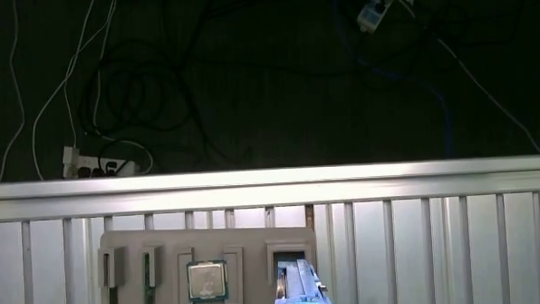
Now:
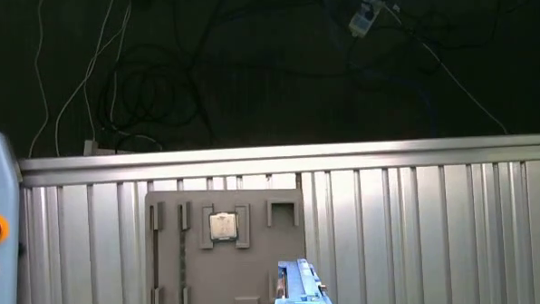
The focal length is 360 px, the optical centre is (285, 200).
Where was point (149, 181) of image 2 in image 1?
[106, 217]
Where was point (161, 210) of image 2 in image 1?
[121, 258]
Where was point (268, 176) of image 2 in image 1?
[268, 209]
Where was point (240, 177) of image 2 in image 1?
[231, 211]
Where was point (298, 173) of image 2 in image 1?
[308, 205]
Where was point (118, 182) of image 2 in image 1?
[64, 218]
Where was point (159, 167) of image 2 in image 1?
[123, 197]
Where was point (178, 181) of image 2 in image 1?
[147, 216]
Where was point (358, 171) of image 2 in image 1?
[389, 201]
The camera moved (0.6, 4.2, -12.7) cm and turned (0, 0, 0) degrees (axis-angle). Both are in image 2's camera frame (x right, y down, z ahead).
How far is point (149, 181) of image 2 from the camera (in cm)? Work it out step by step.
Same point in image 1: (106, 217)
Lens distortion: small
Corrected for the turn = (106, 217) rotated by (0, 0, 0) degrees = (106, 217)
Parallax in x = 106 - 149 = -43 px
Pixels from centre = 106 - 285 = -179 px
Depth = (focal length × move right - pixels from centre × move ahead) / parallax = (360 × 0.6 - (-179) × (-12.7)) / (-43) = (216 - 2273.3) / (-43) = -2057.3 / (-43) = 47.8 cm
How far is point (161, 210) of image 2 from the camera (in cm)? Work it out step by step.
Same point in image 1: (121, 258)
Lens distortion: small
Corrected for the turn = (121, 258) rotated by (0, 0, 0) degrees = (121, 258)
Parallax in y = 258 - 210 = 48 px
Pixels from centre = 258 - 200 = 58 px
Depth = (focal length × move down - pixels from centre × move ahead) / parallax = (360 × 4.2 - 58 × (-12.7)) / 48 = (1512 - (-736.6)) / 48 = 2248.6 / 48 = 46.8 cm
